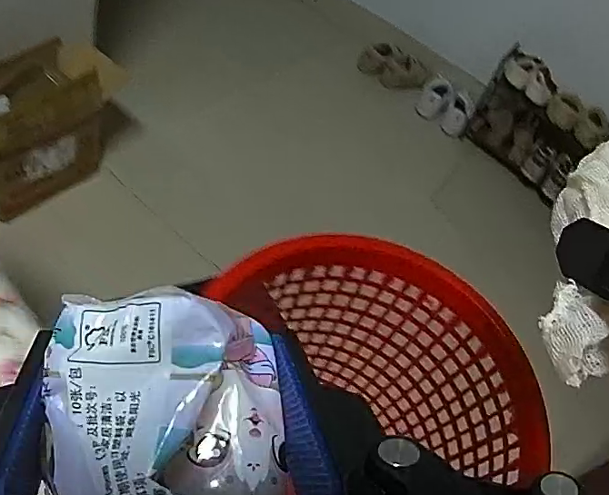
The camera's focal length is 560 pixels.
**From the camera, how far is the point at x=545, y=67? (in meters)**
approx. 1.55 m

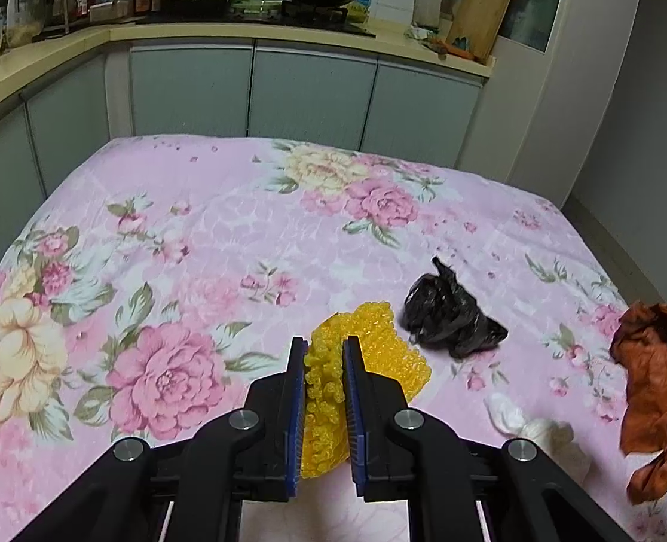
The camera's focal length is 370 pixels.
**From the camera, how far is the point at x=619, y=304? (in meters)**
approx. 0.34 m

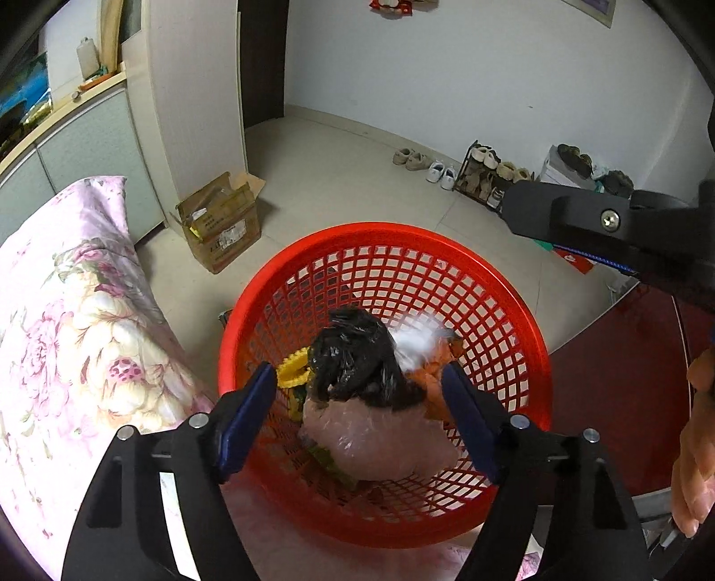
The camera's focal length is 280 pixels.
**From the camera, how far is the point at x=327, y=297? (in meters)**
approx. 0.22 m

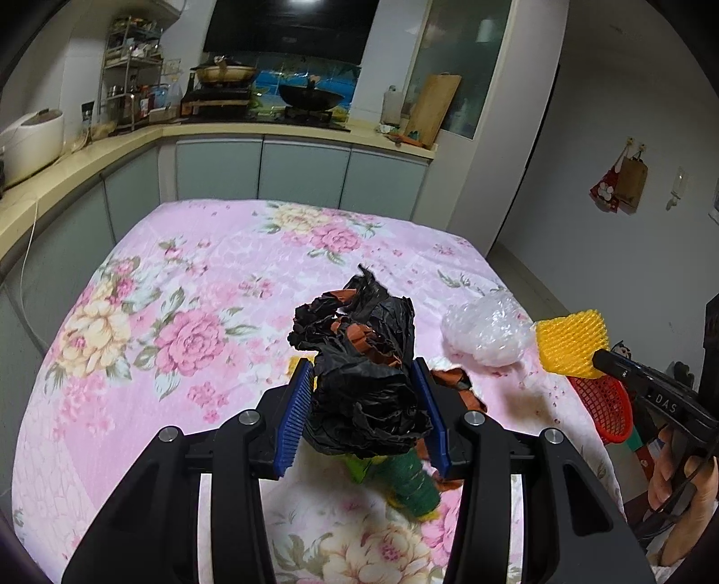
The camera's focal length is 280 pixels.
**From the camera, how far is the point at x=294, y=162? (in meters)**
approx. 1.00 m

